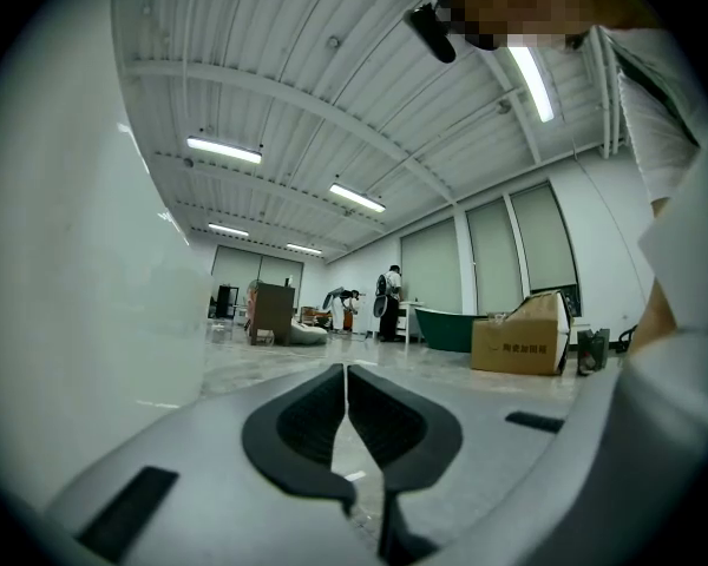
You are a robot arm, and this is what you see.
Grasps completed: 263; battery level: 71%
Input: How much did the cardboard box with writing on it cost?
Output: The photo can't tell me that.
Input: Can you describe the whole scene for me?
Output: A large room with white walls, a shiny floor and a ribbed white ceiling is lit by long strip lights. A couple of people stand working towards the back, near tall windows with pale blinds, and part of another person is close by on the right. A cardboard box sits next to a dark green object, and a gripper with black jaws fills the foreground.
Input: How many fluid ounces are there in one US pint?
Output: There are 16 US fluid ounces in one US pint.
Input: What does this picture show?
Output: It shows a wide-angle, low view of a bright white room with a few people working in it, seen past a gripper with black jaws.
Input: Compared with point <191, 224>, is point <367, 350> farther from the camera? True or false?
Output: False.
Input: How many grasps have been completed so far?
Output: So far, 263 grasps have been completed.
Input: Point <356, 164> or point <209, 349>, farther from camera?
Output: Point <356, 164>.
